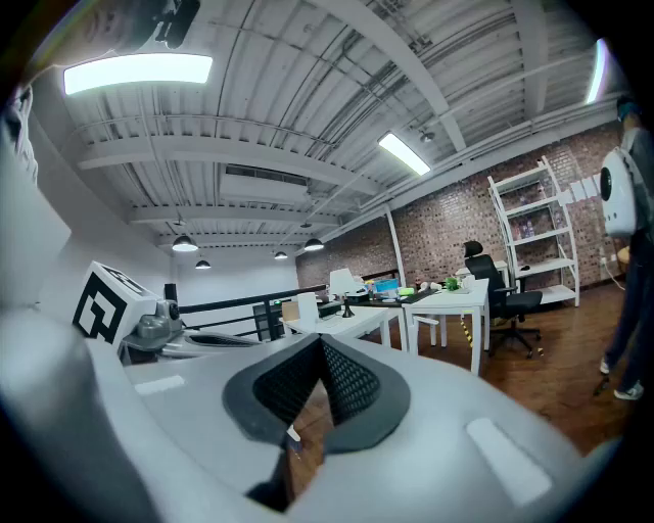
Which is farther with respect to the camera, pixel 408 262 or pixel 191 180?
pixel 408 262

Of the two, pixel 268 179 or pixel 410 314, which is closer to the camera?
pixel 410 314

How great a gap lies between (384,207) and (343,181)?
1.41 m

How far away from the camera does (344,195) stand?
11.623ft

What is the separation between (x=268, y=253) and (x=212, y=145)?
18.872 feet

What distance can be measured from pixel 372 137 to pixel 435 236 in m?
2.17

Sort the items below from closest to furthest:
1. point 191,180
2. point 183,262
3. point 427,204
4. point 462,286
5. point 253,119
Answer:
1. point 462,286
2. point 253,119
3. point 191,180
4. point 427,204
5. point 183,262

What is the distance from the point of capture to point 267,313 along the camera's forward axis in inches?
68.45

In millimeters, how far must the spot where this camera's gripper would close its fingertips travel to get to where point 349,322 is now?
974

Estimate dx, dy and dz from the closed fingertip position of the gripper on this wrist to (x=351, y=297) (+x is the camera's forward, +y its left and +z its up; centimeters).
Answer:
(158.9, -32.0, -41.7)

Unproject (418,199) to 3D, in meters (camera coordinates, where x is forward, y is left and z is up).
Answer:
(2.877, -2.022, 1.202)

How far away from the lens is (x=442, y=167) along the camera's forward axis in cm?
212.1

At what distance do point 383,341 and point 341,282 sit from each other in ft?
1.92

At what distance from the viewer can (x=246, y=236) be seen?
4937mm

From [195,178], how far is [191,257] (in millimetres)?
4551

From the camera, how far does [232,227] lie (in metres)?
4.24

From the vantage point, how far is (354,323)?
3.088ft

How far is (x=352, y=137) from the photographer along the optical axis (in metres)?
1.89

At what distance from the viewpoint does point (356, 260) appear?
4.50m

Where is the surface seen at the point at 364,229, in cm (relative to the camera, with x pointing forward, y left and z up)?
(417.0, -113.6, 74.6)

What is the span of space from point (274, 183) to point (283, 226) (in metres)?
2.82

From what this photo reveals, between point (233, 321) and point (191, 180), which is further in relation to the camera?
point (191, 180)

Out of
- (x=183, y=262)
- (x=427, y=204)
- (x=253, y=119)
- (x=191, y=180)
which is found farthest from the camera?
(x=183, y=262)

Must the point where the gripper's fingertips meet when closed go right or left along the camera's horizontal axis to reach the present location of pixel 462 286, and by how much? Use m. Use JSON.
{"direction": "right", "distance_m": 1.159}

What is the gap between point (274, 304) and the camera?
258.29 inches

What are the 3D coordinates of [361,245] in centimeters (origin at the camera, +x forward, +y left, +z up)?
(431.2, -107.8, 30.0)

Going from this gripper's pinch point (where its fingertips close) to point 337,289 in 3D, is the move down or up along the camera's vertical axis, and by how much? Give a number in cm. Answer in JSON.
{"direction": "down", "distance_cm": 18.5}
